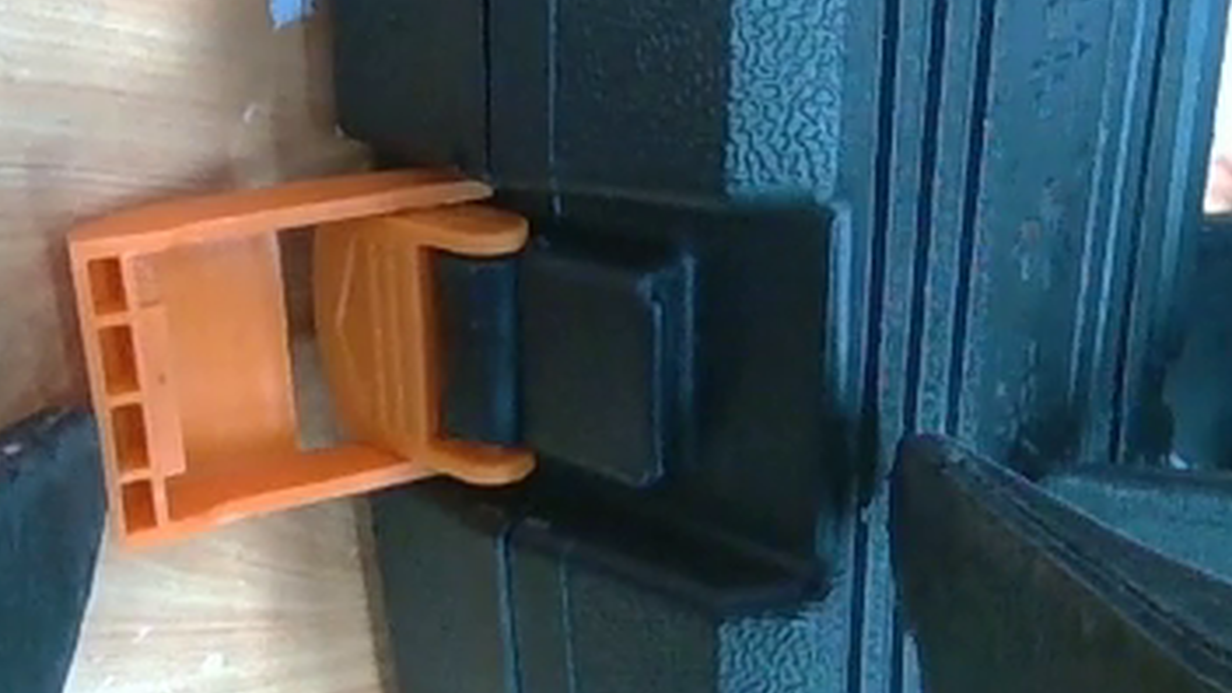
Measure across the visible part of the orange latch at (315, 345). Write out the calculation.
Real span: about 3.6 cm
Edge pixels: (288, 184), (341, 495)
Span in the image = sqrt((341 - 288)^2 + (495 - 184)^2) = 315 px
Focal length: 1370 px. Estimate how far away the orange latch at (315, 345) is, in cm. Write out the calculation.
Distance from the camera = focal length * real span / span in the image = 1370 * 3.6 / 315 = 15.7 cm
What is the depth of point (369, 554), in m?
0.190
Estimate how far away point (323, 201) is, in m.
0.148
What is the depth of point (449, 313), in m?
0.150
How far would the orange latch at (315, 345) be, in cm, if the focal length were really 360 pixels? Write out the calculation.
Distance from the camera = focal length * real span / span in the image = 360 * 3.6 / 315 = 4.1 cm
